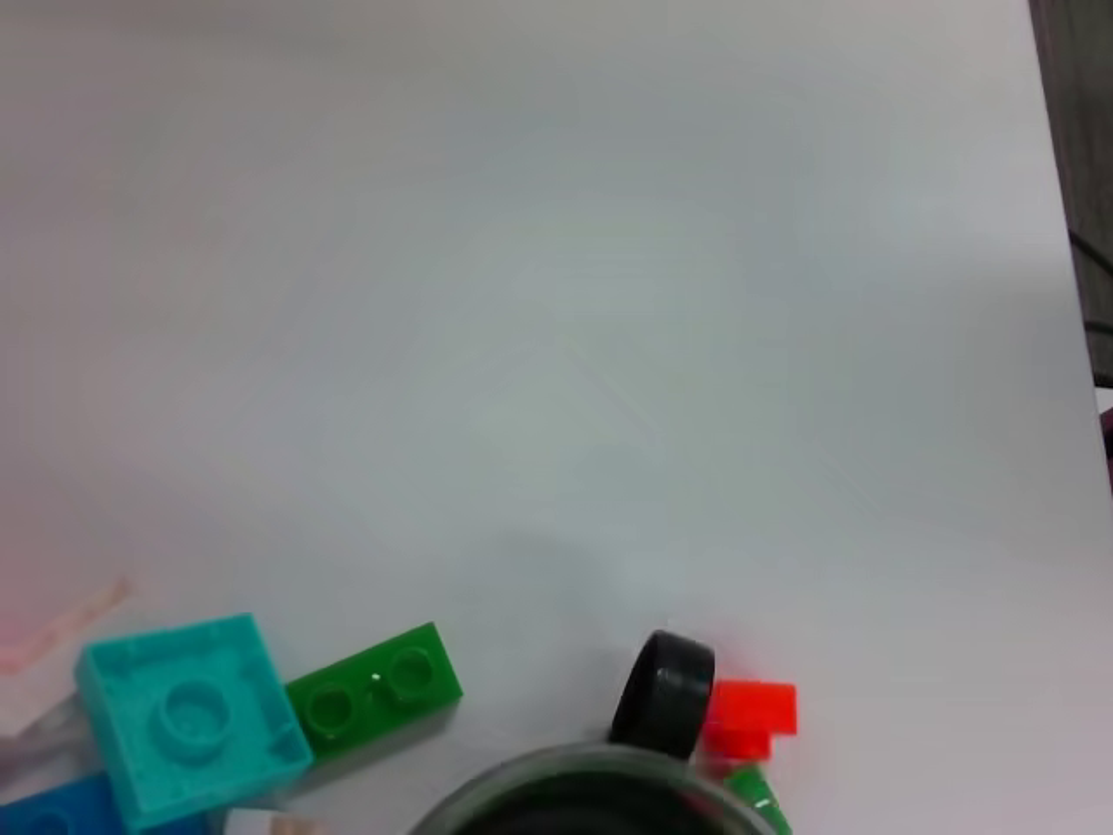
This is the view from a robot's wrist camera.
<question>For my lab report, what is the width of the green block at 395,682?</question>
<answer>1.6 centimetres.</answer>
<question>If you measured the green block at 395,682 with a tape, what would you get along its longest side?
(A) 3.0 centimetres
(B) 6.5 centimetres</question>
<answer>A</answer>
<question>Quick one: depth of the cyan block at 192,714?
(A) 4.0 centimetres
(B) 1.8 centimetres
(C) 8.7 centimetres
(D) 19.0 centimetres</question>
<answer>D</answer>
